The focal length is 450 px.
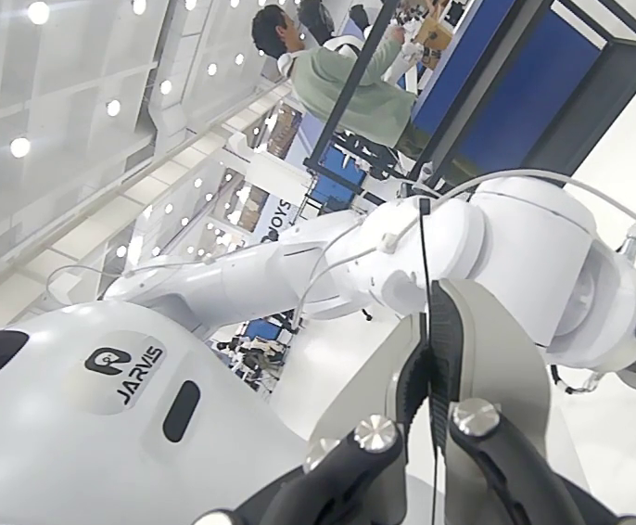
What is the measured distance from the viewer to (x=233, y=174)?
6216mm

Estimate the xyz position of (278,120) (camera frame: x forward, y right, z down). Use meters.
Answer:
(6.056, -0.418, -1.814)

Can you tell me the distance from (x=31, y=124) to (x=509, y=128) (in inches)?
169.75

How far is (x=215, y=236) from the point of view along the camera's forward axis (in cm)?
620.4

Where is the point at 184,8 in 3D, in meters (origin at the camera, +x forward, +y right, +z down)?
(5.500, -1.421, -2.811)

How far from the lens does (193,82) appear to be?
6.390 metres

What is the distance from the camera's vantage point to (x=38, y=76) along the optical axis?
13.895 feet

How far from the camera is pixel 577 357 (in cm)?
24.5

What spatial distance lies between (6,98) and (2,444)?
177.57 inches

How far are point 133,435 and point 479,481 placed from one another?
38.6cm

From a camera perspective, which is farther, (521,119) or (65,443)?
(521,119)

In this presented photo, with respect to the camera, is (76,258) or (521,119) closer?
(521,119)

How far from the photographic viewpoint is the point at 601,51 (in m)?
1.420

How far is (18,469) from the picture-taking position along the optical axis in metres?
0.357

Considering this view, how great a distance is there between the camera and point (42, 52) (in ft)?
13.538

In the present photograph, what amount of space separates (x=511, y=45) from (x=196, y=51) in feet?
17.845

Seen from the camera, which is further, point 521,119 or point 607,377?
point 521,119
